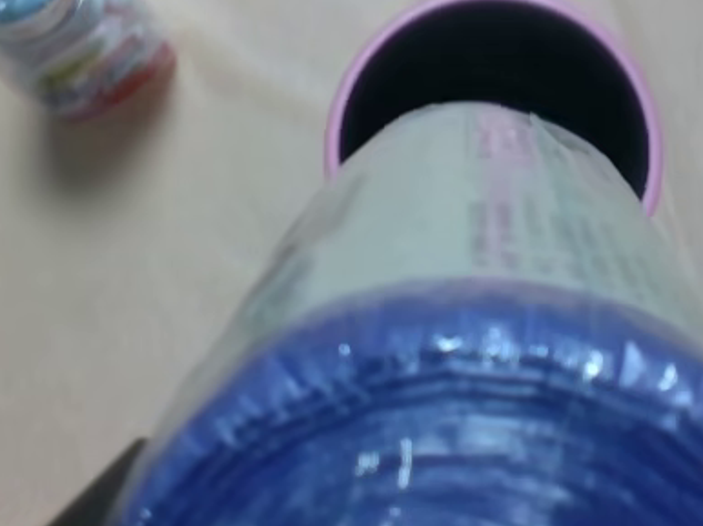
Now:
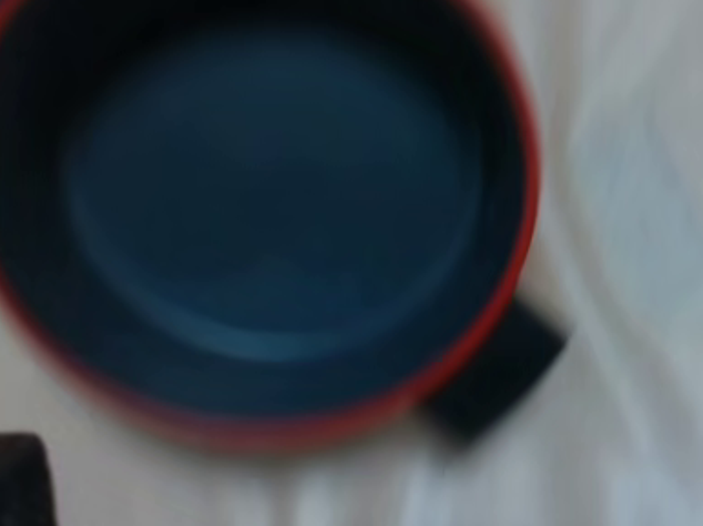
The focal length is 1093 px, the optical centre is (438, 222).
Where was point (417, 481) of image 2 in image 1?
out of view
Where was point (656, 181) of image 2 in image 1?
out of view
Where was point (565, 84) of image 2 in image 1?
out of view
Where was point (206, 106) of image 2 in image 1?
out of view
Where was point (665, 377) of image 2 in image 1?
out of view
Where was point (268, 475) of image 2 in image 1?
out of view
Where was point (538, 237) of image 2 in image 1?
out of view
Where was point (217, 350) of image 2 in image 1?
out of view
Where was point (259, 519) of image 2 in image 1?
out of view
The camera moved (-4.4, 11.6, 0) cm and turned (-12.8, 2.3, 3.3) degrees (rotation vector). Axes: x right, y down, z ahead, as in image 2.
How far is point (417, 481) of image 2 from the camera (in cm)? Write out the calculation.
Same point in image 1: out of view, so can't triangulate
Depth by eye ≈ 34.9 cm
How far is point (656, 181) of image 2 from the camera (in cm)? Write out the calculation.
Same point in image 1: out of view, so can't triangulate
Depth by eye ≈ 34.4 cm
